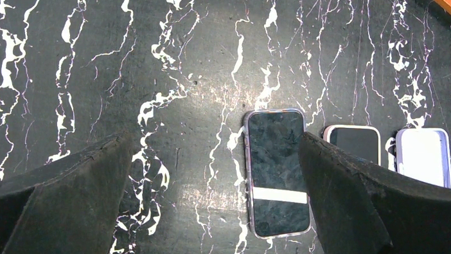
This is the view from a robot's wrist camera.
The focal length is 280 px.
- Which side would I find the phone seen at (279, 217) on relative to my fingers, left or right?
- Right
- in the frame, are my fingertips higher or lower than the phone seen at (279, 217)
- Higher
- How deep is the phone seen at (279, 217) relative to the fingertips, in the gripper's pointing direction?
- 0.027 m
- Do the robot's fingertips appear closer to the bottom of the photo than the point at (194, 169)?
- No
